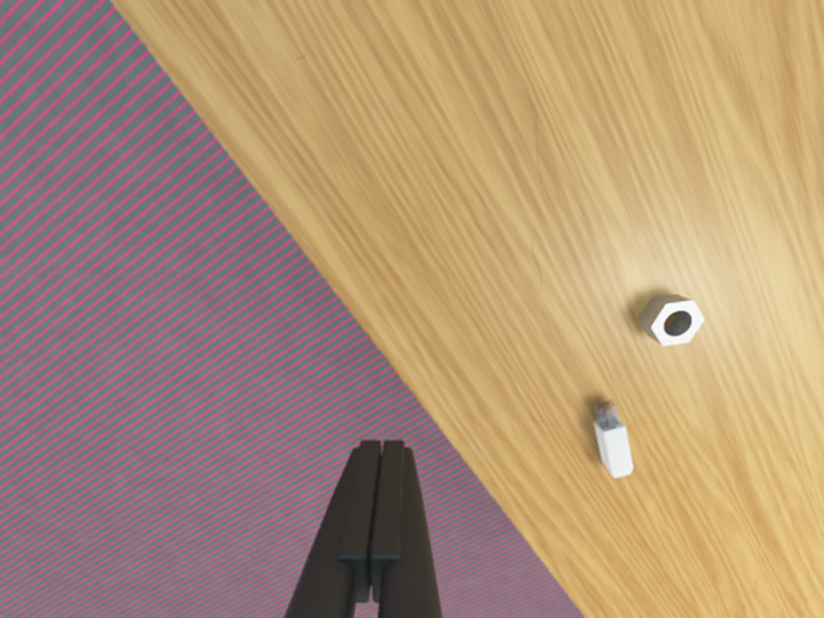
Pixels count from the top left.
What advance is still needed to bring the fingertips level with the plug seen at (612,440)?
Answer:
Roughly 103 mm ahead of the tips.
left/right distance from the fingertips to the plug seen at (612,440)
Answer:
That's 138 mm to the right.
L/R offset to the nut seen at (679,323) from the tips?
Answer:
About 167 mm to the right.
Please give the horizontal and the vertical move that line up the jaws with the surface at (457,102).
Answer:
31 mm to the right and 117 mm up in the tool frame.
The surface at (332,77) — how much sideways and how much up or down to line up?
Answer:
Move the gripper 31 mm to the left and 128 mm up.
